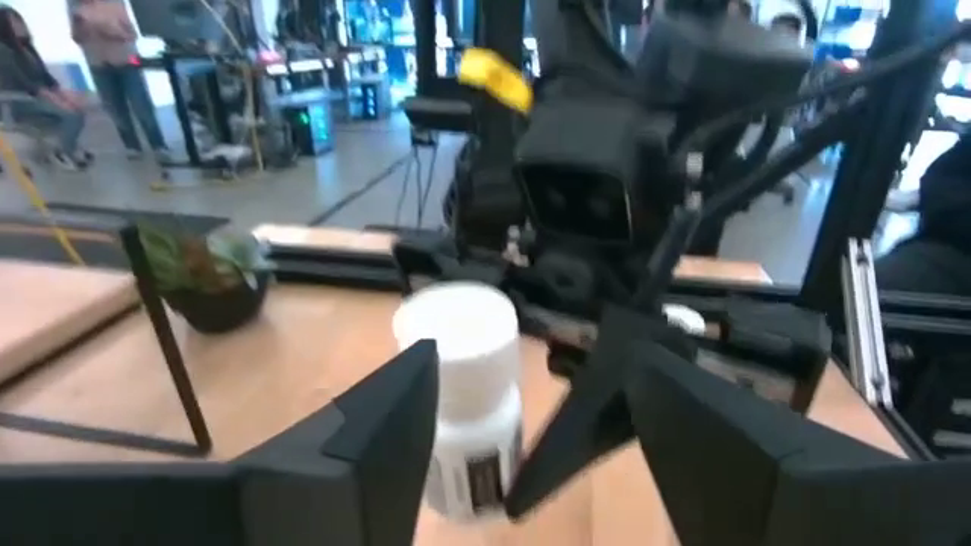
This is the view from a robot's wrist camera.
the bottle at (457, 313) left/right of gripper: Left.
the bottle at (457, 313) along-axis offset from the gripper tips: 0.029 metres.
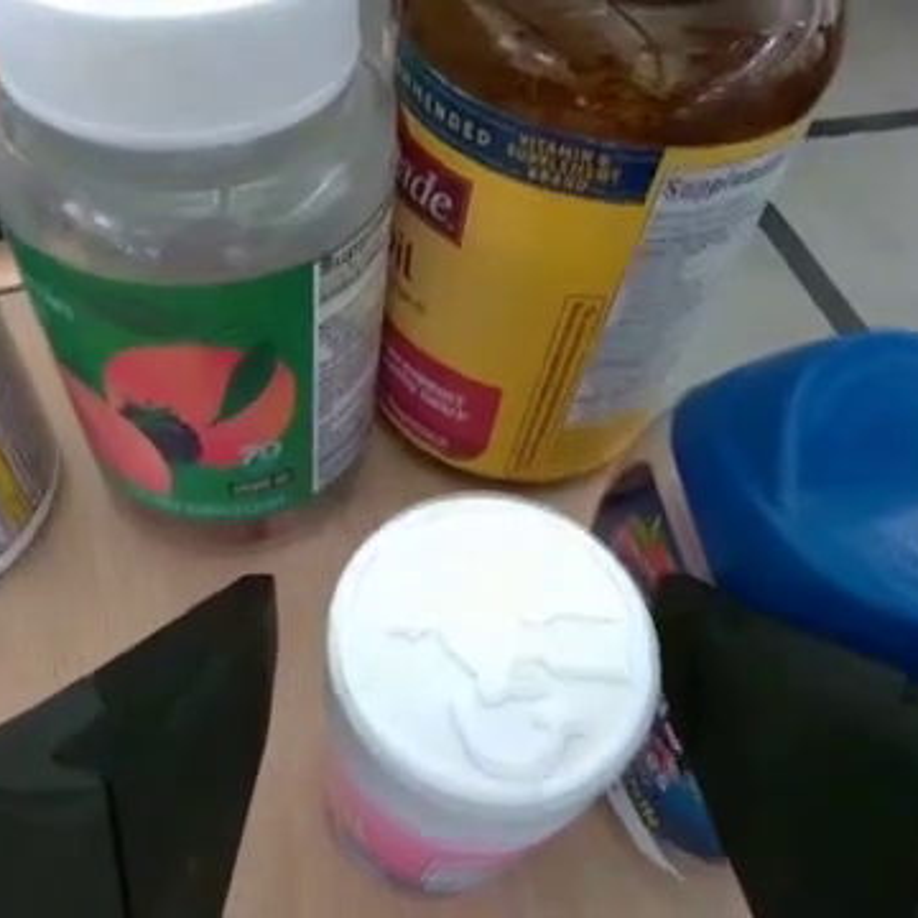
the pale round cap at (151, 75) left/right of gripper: Left.
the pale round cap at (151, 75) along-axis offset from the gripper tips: 0.009 metres.
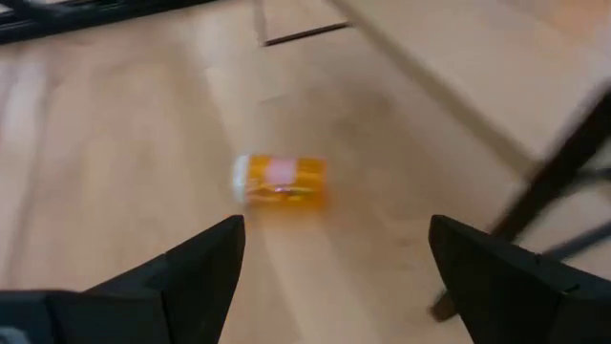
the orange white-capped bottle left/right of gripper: Left.
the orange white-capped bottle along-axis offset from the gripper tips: 0.132 metres.
